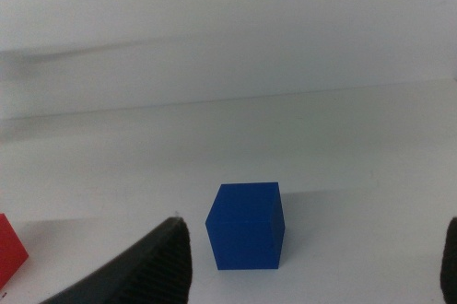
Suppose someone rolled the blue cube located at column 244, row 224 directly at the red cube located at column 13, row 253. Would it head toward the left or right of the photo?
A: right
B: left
B: left
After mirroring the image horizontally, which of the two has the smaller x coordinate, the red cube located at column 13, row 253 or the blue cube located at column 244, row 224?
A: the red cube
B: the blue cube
B: the blue cube
